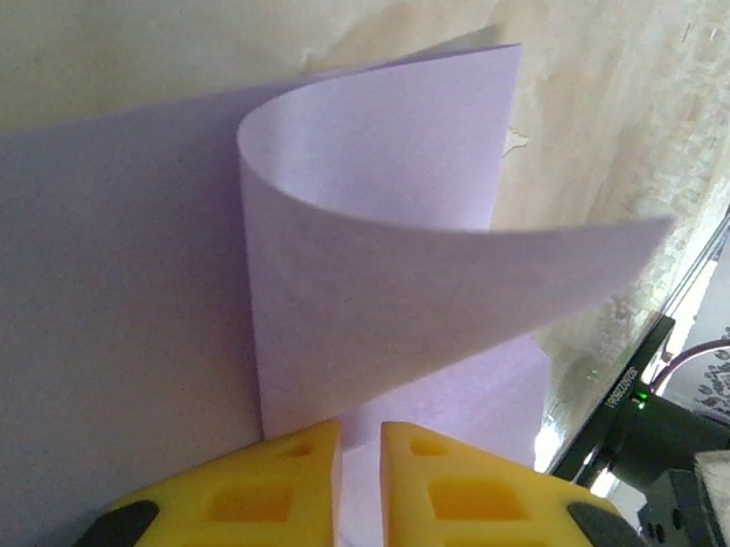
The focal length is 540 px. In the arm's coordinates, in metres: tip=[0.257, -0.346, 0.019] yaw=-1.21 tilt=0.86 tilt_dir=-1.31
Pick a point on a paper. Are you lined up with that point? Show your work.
Paper: at (93, 308)
Spot straight below the gripper: (359, 447)
Offset right in the image ~ -0.033 m
Offset up in the image ~ 0.045 m
Image right, in the arm's axes = (cos(yaw), sin(yaw)) = (cos(-1.21), sin(-1.21)) = (0.353, -0.936)
Image up, in the arm's axes = (-sin(yaw), cos(yaw)) = (0.936, 0.353)
Move = offset right * image right + offset up * image up = -0.033 * (0.353, -0.936) + 0.045 * (0.936, 0.353) = (0.030, 0.047) m
New position = tip + move = (0.257, -0.346) + (0.030, 0.047) = (0.287, -0.299) m
Distance to move = sqrt(0.030**2 + 0.047**2) = 0.056 m
Lined up (within 0.02 m)? 0.056 >= 0.02, so no
